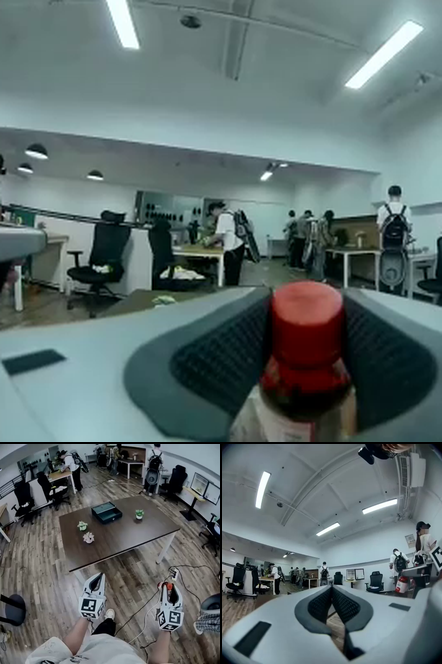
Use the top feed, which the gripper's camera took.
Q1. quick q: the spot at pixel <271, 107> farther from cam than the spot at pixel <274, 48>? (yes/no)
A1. yes

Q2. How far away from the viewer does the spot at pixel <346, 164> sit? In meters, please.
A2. The range from the camera to the spot at pixel <346, 164> is 3.51 m.

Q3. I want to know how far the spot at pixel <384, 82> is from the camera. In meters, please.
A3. The spot at pixel <384, 82> lies at roughly 2.64 m from the camera.

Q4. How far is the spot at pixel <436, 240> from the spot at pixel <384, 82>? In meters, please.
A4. The distance from the spot at pixel <436, 240> to the spot at pixel <384, 82> is 2.52 m.

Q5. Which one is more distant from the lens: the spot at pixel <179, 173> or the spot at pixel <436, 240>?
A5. When the spot at pixel <179, 173> and the spot at pixel <436, 240> are compared by camera distance, the farther is the spot at pixel <179, 173>.

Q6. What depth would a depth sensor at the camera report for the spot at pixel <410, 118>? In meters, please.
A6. The distance between the camera and the spot at pixel <410, 118> comes out to 2.80 m.

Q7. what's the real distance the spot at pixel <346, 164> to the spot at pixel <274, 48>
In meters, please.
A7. The distance from the spot at pixel <346, 164> to the spot at pixel <274, 48> is 2.13 m.

